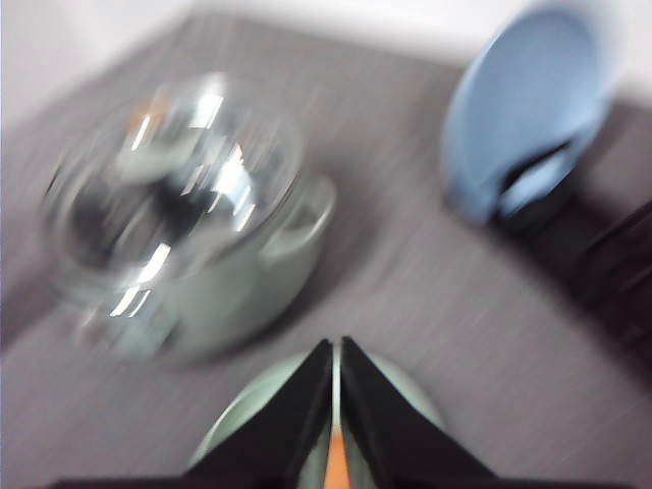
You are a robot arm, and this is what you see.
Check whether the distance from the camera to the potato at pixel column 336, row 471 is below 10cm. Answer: No.
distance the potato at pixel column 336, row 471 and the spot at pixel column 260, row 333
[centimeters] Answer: 16.4cm.
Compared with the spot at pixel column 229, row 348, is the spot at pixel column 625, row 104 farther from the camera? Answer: Yes.
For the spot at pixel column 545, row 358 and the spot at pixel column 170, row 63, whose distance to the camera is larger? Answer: The spot at pixel column 170, row 63.
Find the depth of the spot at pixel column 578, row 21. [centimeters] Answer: 43.9cm.
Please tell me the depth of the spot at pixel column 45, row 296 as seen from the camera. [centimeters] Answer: 51.5cm.
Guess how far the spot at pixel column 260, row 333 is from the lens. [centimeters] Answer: 45.2cm.
